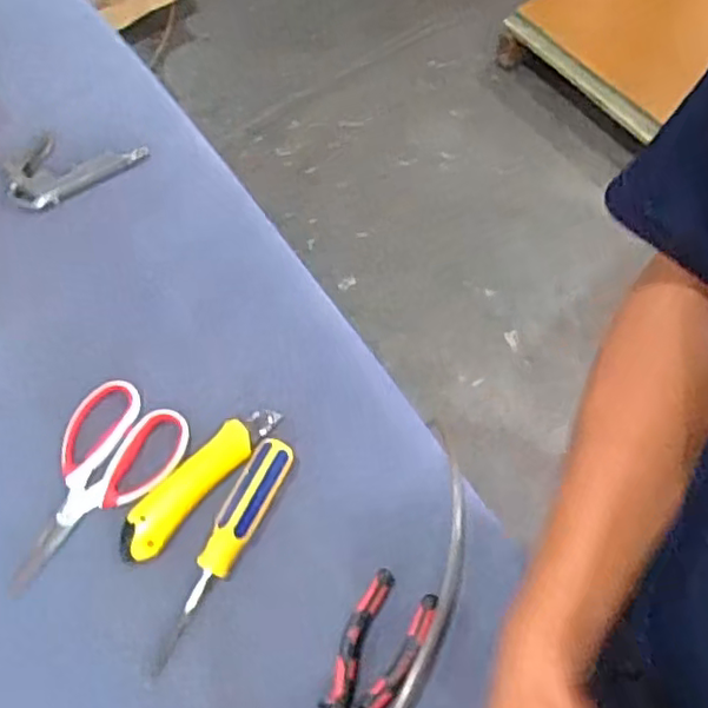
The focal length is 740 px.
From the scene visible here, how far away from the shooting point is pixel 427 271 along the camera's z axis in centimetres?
156.1

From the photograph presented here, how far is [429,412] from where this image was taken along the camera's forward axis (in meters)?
1.40

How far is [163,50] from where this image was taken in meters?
1.83

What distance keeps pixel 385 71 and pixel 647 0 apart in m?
0.58

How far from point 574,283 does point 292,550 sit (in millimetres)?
1094

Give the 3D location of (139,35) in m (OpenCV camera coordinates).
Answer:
(-0.534, -0.790, 1.797)

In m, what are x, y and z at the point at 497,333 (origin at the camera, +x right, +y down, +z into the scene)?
(0.285, -0.039, 1.490)

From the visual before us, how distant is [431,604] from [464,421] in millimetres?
847

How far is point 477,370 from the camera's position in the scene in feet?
4.76

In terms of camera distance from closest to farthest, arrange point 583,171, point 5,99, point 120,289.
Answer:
point 120,289, point 5,99, point 583,171

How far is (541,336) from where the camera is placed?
1.47 meters

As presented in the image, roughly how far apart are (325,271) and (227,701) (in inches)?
43.99

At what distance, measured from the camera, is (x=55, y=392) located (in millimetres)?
615

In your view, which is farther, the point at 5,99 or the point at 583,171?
the point at 583,171

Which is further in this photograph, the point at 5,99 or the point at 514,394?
the point at 514,394

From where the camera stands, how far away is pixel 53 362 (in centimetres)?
62.2

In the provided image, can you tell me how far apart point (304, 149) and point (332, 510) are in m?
1.25

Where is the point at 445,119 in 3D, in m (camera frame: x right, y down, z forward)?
(0.210, -0.540, 1.715)

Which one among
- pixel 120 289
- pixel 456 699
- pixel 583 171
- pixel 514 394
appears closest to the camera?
pixel 456 699

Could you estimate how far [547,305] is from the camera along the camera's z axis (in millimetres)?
1498

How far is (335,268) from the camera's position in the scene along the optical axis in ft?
5.14

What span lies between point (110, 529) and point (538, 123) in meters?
1.40

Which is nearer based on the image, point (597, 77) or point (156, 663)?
point (156, 663)
